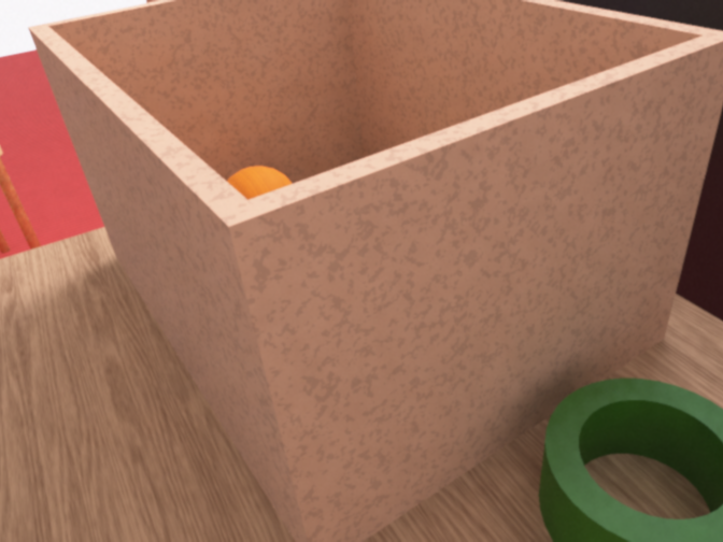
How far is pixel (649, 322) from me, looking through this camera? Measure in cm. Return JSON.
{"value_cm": 43.2}
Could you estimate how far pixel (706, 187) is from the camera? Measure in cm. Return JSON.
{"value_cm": 66.6}
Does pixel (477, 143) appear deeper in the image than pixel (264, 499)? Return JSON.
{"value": false}
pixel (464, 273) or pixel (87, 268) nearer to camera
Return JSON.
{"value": "pixel (464, 273)"}
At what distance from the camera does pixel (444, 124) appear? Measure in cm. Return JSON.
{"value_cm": 56.5}
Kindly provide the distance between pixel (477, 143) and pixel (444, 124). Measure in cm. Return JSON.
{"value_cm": 31.6}
